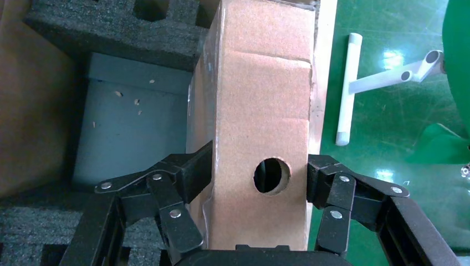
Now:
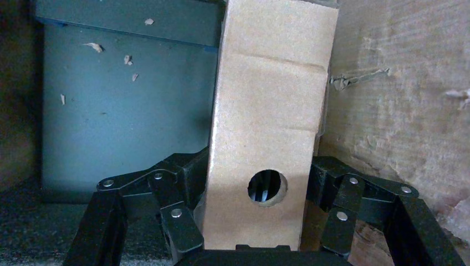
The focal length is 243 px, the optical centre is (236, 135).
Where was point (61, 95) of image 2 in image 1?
[93, 122]
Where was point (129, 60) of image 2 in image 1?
[137, 102]
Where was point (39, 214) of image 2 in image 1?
[72, 195]
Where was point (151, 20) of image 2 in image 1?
[153, 80]
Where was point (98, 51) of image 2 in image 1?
[119, 96]
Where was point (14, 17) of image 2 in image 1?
[75, 77]
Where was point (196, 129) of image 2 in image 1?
[177, 147]
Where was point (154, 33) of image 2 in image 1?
[155, 87]
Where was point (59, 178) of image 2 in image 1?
[84, 175]
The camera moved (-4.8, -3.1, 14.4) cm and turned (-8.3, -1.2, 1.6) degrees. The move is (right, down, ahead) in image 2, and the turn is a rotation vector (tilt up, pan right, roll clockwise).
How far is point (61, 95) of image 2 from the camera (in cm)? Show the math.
In image 1: (93, 122)
Lens distortion: small
With the camera's turn undone = (93, 122) rotated by (8.3, 1.2, -1.6) degrees = (97, 91)
Shift in x = 97 - 61 = 36 px
Pixels from centre = 97 - 236 = -139 px
Depth = (focal length × move right - pixels from centre × move ahead) / shift = (243 × (-4.8) - (-139) × 14.4) / 36 = (-1166.4 - (-2001.6)) / 36 = 835.2 / 36 = 23.2 cm
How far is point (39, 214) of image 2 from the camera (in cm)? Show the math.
In image 1: (72, 195)
Lens distortion: small
With the camera's turn undone = (72, 195) rotated by (8.3, 1.2, -1.6) degrees = (85, 162)
Shift in y = 162 - 214 = -52 px
Pixels from centre = 162 - 135 = 27 px
Depth = (focal length × move down - pixels from centre × move ahead) / shift = (243 × (-3.1) - 27 × 14.4) / (-52) = (-753.3 - 388.8) / (-52) = -1142.1 / (-52) = 22.0 cm
